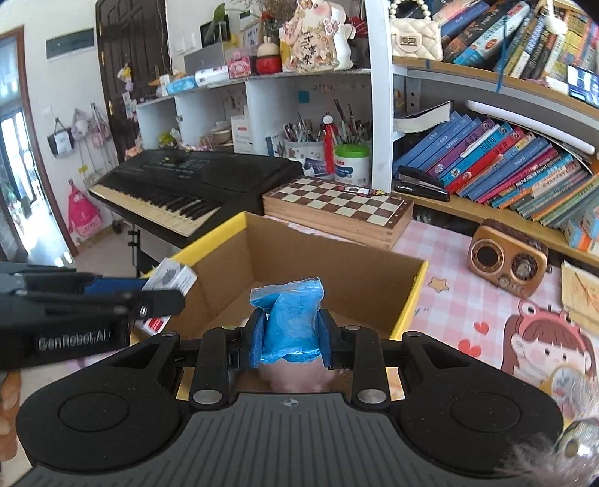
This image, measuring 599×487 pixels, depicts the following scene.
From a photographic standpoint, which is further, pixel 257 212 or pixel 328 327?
pixel 257 212

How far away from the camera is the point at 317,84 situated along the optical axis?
2.630ft

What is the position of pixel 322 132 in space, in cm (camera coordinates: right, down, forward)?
(10.1, -35.9, 80.2)

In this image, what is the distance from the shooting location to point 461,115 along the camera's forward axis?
0.453 meters

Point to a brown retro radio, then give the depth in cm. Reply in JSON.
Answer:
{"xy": [507, 262], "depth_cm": 32.3}

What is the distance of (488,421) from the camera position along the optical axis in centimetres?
4.0

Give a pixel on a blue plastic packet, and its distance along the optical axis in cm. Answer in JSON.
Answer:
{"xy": [290, 318], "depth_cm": 12.7}

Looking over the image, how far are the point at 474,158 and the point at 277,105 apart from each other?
601mm

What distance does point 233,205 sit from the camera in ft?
1.934

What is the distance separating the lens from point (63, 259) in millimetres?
1917

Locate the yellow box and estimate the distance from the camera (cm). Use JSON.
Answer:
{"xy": [410, 300], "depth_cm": 20.4}

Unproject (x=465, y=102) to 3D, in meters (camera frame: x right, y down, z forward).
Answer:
(0.345, -0.288, 0.413)

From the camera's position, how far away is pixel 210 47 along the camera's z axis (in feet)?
2.880

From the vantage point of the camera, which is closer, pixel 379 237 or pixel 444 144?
pixel 379 237

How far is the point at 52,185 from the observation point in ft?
5.354

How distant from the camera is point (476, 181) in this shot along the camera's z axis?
1.608 feet

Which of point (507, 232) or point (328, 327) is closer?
point (328, 327)

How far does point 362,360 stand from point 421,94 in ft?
2.584

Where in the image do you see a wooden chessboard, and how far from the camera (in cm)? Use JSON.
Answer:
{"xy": [337, 210], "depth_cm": 49.7}

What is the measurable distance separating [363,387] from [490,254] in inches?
15.91

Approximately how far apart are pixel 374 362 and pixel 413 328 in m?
0.289
